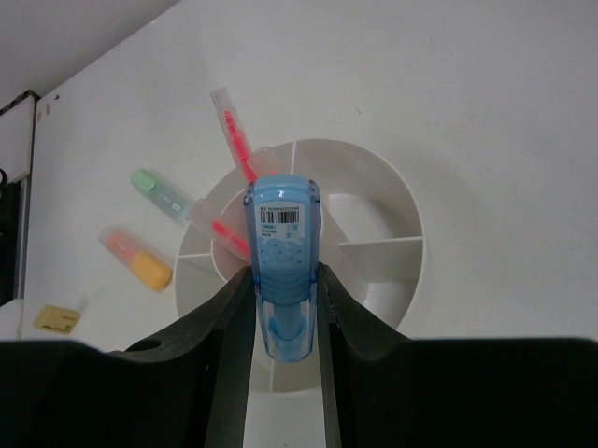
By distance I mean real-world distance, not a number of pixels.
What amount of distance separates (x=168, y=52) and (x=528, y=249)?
50.7 centimetres

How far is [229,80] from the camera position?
0.438 metres

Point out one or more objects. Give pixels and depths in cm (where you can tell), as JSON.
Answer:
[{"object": "blue highlighter", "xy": [283, 247], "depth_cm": 12.9}, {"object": "round white organizer", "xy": [404, 213]}, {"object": "orange highlighter", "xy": [138, 259], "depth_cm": 35.0}, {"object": "green highlighter", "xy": [159, 194], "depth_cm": 38.0}, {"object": "pink pen", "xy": [234, 131]}]

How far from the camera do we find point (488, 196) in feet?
0.872

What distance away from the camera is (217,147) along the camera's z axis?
396mm

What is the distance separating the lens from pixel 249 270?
137 mm

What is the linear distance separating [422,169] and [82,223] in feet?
1.249

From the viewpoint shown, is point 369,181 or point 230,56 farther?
point 230,56

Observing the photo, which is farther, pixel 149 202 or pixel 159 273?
pixel 149 202

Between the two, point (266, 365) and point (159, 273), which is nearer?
point (266, 365)

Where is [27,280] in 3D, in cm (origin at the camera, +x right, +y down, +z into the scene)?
(-31.8, 6.3, 42.4)

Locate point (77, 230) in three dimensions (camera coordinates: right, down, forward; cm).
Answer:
(-26.2, 0.4, 42.8)

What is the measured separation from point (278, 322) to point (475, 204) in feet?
0.619

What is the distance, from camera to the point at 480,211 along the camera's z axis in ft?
0.864

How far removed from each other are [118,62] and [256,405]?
0.546 meters

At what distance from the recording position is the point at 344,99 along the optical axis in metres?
0.356

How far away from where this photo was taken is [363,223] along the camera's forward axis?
288mm

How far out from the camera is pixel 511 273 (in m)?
0.239
